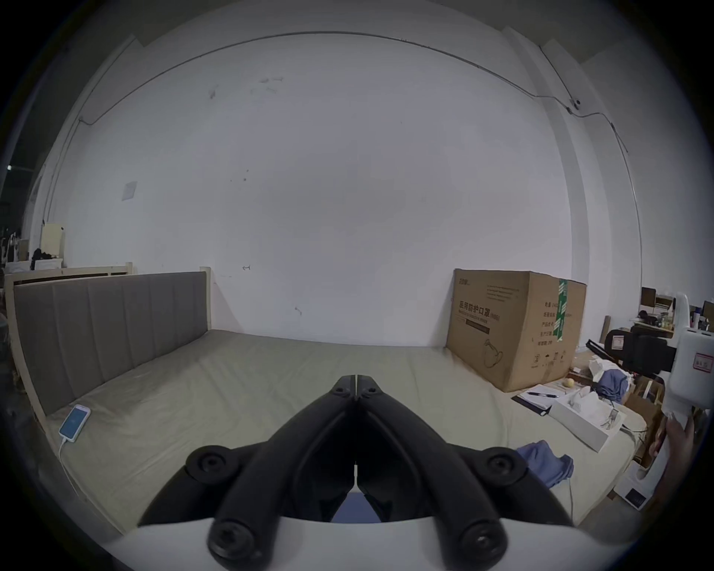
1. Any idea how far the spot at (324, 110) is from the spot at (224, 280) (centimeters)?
about 127.6 cm
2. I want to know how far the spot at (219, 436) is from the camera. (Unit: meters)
about 0.353 m
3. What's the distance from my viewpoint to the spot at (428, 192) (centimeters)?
about 117.8 cm
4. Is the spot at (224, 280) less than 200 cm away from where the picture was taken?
yep
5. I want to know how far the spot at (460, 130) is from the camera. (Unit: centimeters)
about 115.8 cm
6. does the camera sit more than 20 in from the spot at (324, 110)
yep
